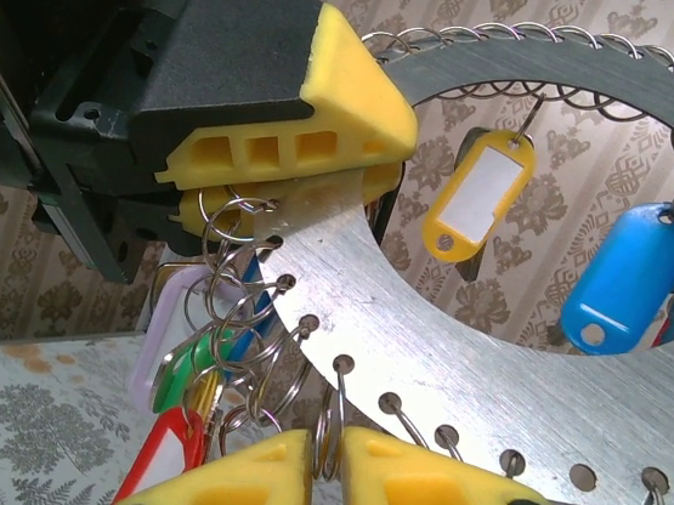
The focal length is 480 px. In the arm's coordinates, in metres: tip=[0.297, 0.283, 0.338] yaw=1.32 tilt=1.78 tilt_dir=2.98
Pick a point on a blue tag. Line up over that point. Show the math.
Blue tag: at (640, 262)
Going straight down, the gripper lands at: (327, 449)
Error right in the image ≈ 0.071 m
Error up in the image ≈ 0.044 m
Image right, in the arm's axes = (cos(yaw), sin(yaw)) = (cos(1.32), sin(1.32)) = (0.248, 0.969)
Image up, in the arm's axes = (-sin(yaw), cos(yaw)) = (-0.969, 0.248)
Move = error right × image right + error up × image up = 0.071 × (0.248, 0.969) + 0.044 × (-0.969, 0.248) = (-0.025, 0.080) m
Goal = tip + move = (0.297, 0.283) + (-0.025, 0.080) = (0.272, 0.363) m
Distance to move = √((-0.025)² + 0.080²) = 0.084 m
Lined up already (within 0.02 m)? 0.084 ≥ 0.02, so no
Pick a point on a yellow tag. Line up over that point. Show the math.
Yellow tag: at (494, 171)
Going straight down, the gripper lands at: (327, 449)
Error right in the image ≈ 0.030 m
Error up in the image ≈ 0.068 m
Image right, in the arm's axes = (cos(yaw), sin(yaw)) = (cos(1.32), sin(1.32)) = (0.248, 0.969)
Image up, in the arm's axes = (-sin(yaw), cos(yaw)) = (-0.969, 0.248)
Move = error right × image right + error up × image up = 0.030 × (0.248, 0.969) + 0.068 × (-0.969, 0.248) = (-0.058, 0.046) m
Goal = tip + move = (0.297, 0.283) + (-0.058, 0.046) = (0.239, 0.329) m
Distance to move = √((-0.058)² + 0.046²) = 0.074 m
Lined up already (within 0.02 m)? 0.074 ≥ 0.02, so no
